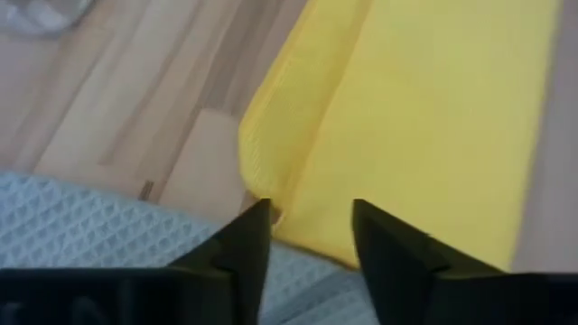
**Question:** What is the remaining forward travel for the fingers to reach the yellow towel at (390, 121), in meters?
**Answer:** That'd be 0.078 m.

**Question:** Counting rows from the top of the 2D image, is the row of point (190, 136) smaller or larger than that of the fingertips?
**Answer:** The row number is smaller for point (190, 136).

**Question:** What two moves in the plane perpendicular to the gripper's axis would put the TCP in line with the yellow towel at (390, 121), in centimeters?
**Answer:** The gripper should go 4.9 cm right and 2.0 cm up.

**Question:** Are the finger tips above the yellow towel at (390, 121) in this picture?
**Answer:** No.

